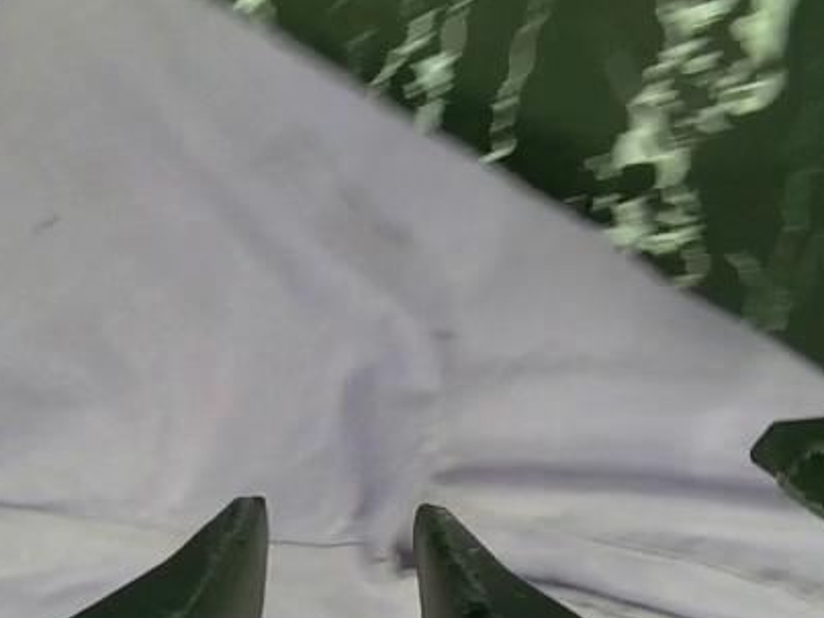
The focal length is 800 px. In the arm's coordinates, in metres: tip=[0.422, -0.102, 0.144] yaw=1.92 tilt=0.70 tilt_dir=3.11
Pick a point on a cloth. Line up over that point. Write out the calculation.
Cloth: at (117, 275)
Where the gripper would land: (226, 396)
Offset right in the image ≈ -0.034 m
Offset up in the image ≈ 0.041 m
Image right, in the arm's axes = (cos(yaw), sin(yaw)) = (cos(1.92), sin(1.92)) = (-0.342, 0.940)
Image up, in the arm's axes = (-sin(yaw), cos(yaw)) = (-0.940, -0.342)
Move = offset right · image right + offset up · image up = -0.034 · (-0.342, 0.940) + 0.041 · (-0.940, -0.342) = (-0.027, -0.046) m
Goal = tip + move = (0.422, -0.102) + (-0.027, -0.046) = (0.395, -0.148) m
Distance to move = √((-0.027)² + (-0.046)²) = 0.053 m
Lined up already (within 0.02 m)? 0.053 ≥ 0.02, so no
